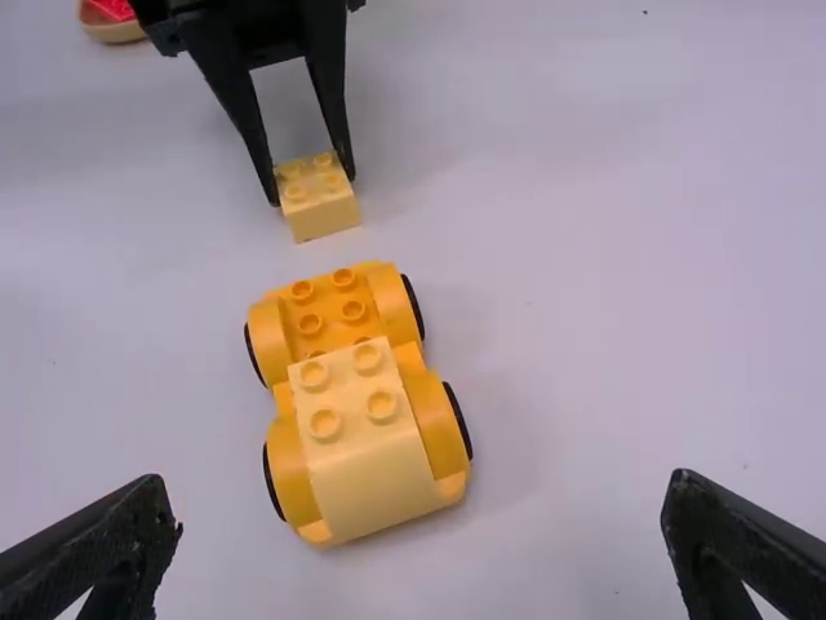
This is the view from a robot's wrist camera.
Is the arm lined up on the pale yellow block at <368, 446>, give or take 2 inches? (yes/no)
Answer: yes
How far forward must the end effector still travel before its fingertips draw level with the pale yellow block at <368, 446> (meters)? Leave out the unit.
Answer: 0.037
